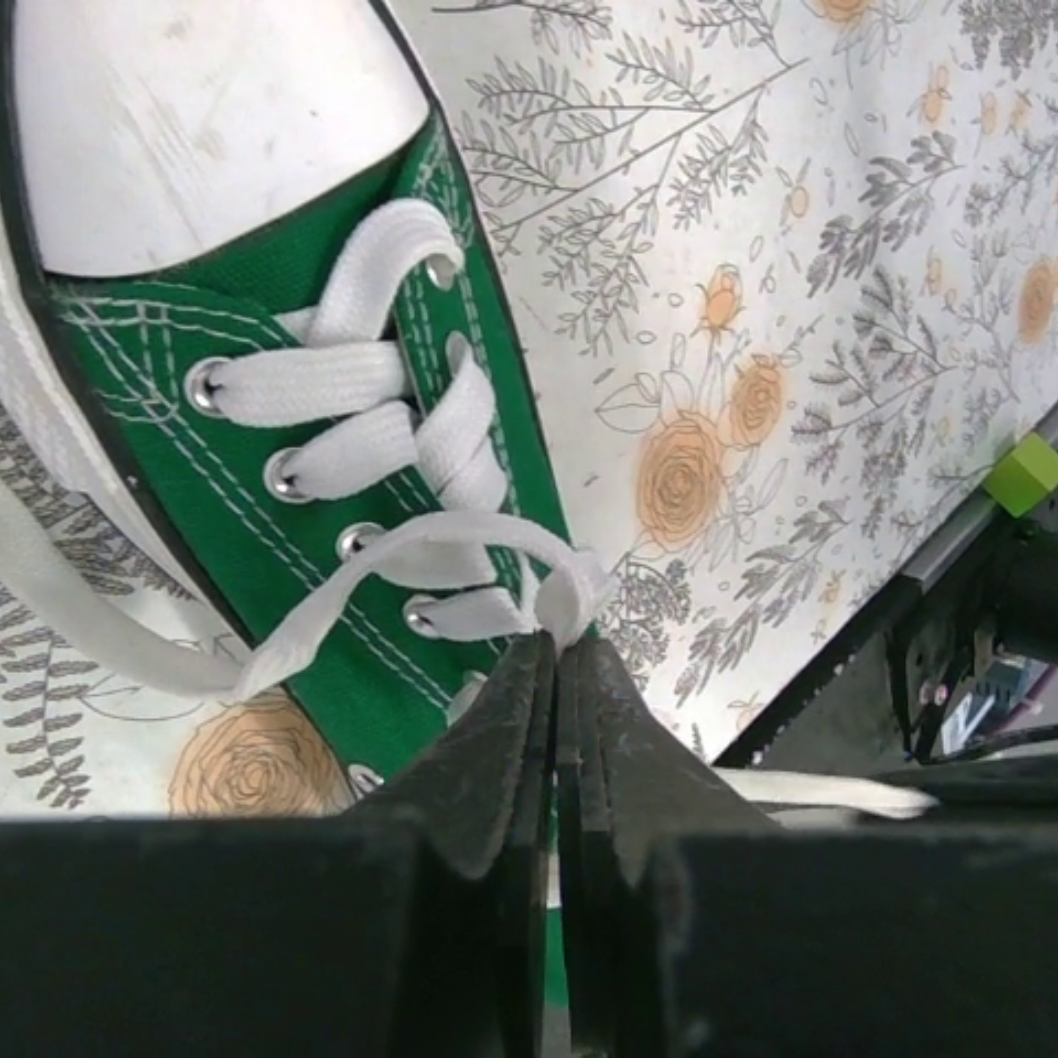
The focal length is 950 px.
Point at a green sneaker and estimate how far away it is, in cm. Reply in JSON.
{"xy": [210, 243], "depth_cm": 13.4}
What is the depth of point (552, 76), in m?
0.223
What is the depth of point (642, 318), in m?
0.262
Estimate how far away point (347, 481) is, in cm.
14.6
